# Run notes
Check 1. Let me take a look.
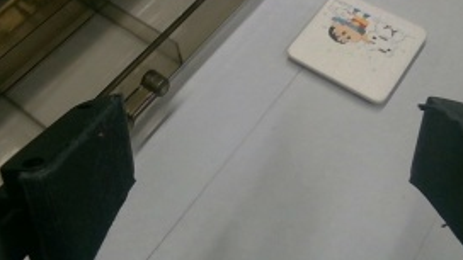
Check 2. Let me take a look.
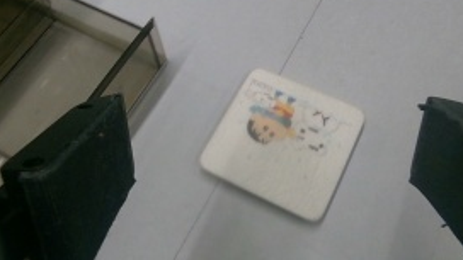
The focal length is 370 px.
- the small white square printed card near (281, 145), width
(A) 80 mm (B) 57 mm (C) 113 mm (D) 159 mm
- B
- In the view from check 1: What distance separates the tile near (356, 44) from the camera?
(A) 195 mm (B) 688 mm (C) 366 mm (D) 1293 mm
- A
